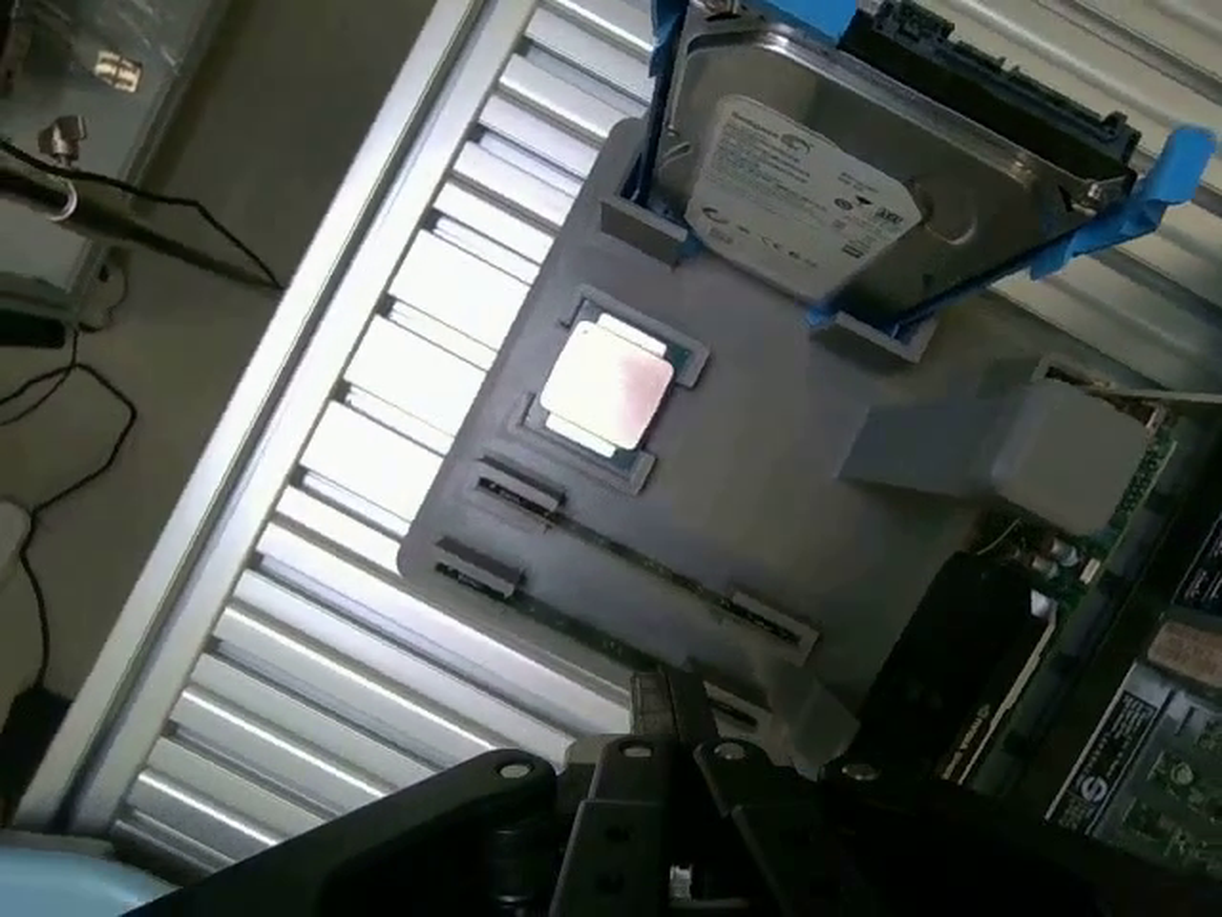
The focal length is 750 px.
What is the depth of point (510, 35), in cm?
30.5
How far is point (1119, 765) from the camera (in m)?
0.30
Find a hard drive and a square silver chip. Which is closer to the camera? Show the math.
Hard drive: pixel (841, 172), depth: about 19.1 cm
Square silver chip: pixel (608, 384), depth: about 28.9 cm
Comparison: 19.1 < 28.9
Answer: hard drive
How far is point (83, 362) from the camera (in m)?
1.14
